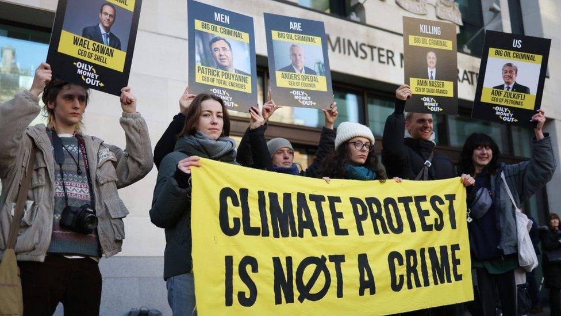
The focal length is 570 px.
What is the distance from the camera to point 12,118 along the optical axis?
295 cm

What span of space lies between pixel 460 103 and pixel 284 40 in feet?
19.4

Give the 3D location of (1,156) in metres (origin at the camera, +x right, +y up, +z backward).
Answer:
(-1.46, 0.01, -2.96)

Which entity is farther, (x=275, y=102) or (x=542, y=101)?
(x=542, y=101)

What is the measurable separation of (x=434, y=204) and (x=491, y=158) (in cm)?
75

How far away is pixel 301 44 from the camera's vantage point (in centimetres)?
504

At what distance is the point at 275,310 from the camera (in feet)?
11.0

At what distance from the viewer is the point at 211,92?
4.37 metres

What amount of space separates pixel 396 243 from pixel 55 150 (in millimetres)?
2400

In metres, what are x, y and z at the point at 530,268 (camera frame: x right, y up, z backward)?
(1.92, -0.85, -4.34)

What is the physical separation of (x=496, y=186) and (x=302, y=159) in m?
4.02

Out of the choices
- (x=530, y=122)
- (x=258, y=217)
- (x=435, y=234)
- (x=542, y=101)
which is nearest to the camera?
(x=258, y=217)

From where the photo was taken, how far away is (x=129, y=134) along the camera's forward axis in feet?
11.7

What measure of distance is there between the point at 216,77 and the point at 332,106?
1.09 metres

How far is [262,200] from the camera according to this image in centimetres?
358

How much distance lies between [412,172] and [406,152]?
18 cm

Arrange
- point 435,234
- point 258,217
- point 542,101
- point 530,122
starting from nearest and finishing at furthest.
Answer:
1. point 258,217
2. point 435,234
3. point 530,122
4. point 542,101

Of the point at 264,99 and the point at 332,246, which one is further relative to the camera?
the point at 264,99

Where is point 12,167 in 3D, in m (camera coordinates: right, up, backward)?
(-1.43, -0.05, -3.04)

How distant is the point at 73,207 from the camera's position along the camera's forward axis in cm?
307

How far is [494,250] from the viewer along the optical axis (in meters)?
4.46

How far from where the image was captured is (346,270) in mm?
3771
